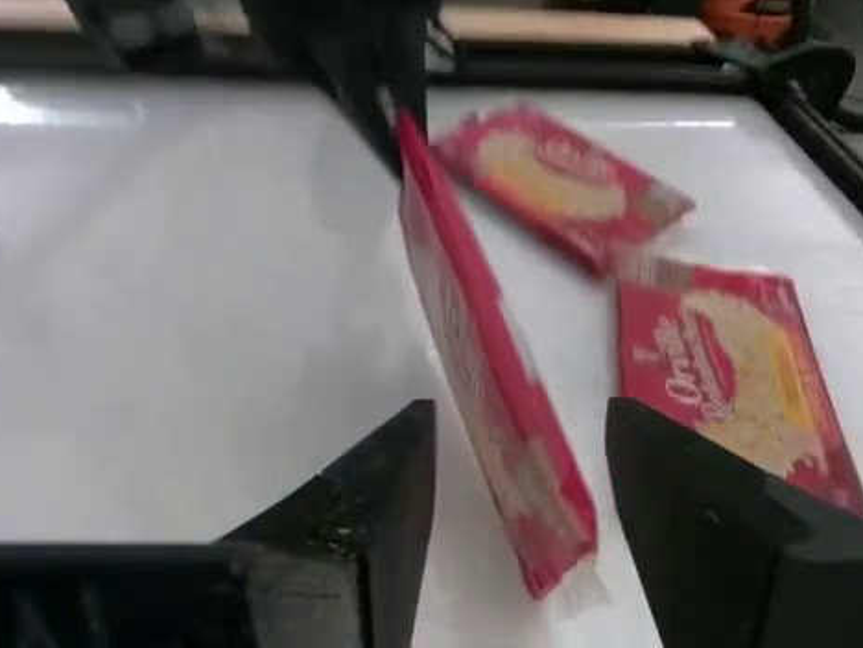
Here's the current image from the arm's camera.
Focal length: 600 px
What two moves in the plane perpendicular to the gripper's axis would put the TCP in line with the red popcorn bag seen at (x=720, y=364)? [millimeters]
right: 116 and down: 68
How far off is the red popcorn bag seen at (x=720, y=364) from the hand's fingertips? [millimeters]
216
